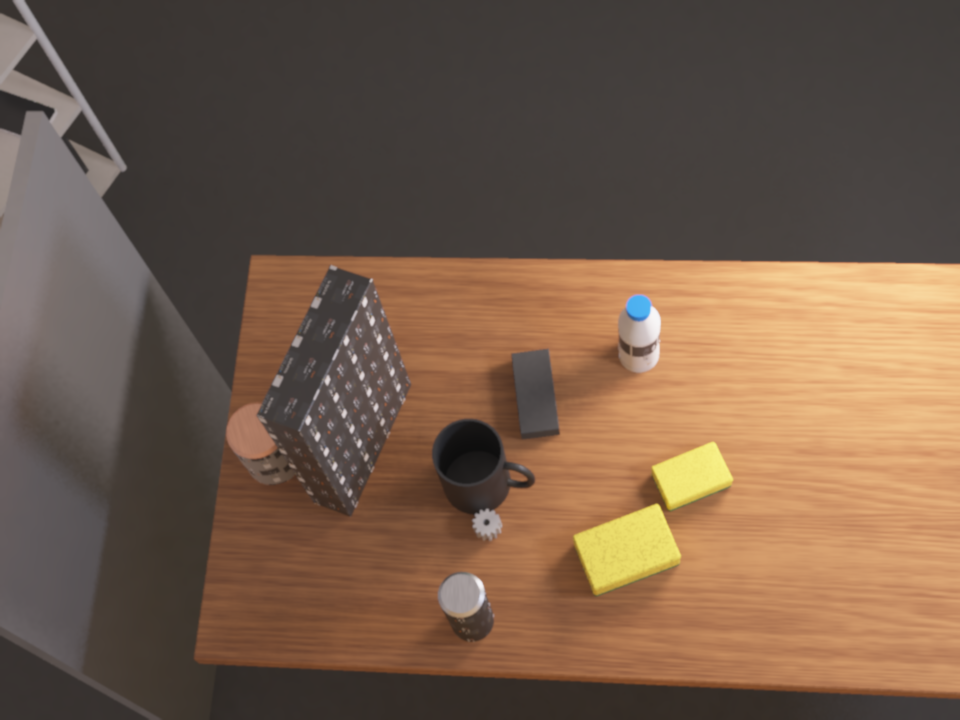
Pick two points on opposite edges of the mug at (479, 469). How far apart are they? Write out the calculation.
Physical span ≈ 12.3 cm
Endpoints: (450, 423), (501, 503)
Span in pixels = √((501 − 450)² + (503 − 423)²) = 95 px
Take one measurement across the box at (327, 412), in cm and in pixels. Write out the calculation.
Physical span ≈ 24.1 cm
Endpoints: (298, 478), (379, 298)
Span in pixels = √((379 − 298)² + (478 − 298)²) = 197 px
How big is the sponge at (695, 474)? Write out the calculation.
Physical span ≈ 8.7 cm
Endpoints: (659, 489), (724, 463)
Span in pixels = √((724 − 659)² + (489 − 463)²) = 70 px
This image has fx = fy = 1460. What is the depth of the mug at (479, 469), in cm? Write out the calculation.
Distance from the camera = focal length × physical span / span in pixels = 1460 × 12.3 / 95 = 189.0 cm
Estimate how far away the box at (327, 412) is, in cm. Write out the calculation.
Distance from the camera = focal length × physical span / span in pixels = 1460 × 24.1 / 197 = 178.6 cm
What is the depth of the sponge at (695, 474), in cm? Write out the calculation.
Distance from the camera = focal length × physical span / span in pixels = 1460 × 8.7 / 70 = 181.5 cm
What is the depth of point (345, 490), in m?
1.783
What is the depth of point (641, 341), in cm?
179.3
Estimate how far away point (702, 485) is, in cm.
178.7
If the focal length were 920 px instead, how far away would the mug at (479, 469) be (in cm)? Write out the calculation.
Distance from the camera = focal length × physical span / span in pixels = 920 × 12.3 / 95 = 119.1 cm
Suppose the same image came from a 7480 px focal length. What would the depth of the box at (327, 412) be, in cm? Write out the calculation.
Distance from the camera = focal length × physical span / span in pixels = 7480 × 24.1 / 197 = 915.1 cm
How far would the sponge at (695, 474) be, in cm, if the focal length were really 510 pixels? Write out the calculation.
Distance from the camera = focal length × physical span / span in pixels = 510 × 8.7 / 70 = 63.4 cm
